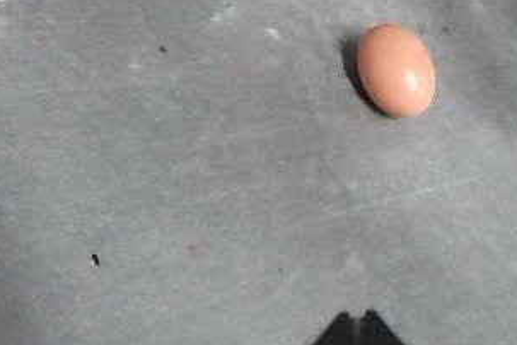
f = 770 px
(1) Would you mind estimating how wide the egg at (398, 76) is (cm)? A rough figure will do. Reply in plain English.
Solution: About 5 centimetres.
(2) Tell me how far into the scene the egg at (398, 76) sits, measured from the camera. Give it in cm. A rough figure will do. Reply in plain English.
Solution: Close to 45 centimetres.
